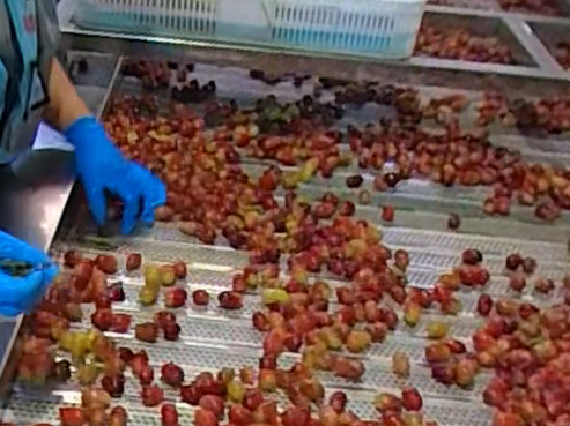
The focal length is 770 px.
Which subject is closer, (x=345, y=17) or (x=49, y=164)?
(x=49, y=164)

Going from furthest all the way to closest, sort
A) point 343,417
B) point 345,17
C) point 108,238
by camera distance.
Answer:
point 345,17 > point 108,238 > point 343,417

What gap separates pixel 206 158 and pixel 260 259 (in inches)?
11.03

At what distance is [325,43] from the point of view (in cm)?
134.0

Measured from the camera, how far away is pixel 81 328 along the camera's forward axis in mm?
909

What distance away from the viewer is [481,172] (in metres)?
1.360

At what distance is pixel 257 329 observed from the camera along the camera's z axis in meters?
0.955

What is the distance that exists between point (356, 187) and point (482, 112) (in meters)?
0.429

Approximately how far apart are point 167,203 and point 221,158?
0.197 meters

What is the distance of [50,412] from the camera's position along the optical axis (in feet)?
2.596

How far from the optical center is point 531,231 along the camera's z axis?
1.254 m

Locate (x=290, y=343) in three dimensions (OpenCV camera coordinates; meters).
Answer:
(0.006, 0.159, 0.936)

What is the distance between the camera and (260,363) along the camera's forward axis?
90.1 centimetres

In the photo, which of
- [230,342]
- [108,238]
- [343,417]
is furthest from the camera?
[108,238]

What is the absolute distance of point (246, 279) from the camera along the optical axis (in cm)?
102.6

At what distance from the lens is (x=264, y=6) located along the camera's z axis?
1.284 metres

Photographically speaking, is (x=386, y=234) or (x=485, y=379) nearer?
(x=485, y=379)

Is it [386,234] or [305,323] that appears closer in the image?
[305,323]

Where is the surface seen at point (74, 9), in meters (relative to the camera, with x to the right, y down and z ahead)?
(-0.363, -0.352, 1.310)

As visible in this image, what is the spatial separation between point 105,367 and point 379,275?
0.416 m

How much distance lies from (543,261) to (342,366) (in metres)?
0.415

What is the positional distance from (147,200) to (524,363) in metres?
0.559

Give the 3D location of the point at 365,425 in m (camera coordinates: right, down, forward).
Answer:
(0.086, 0.230, 0.838)
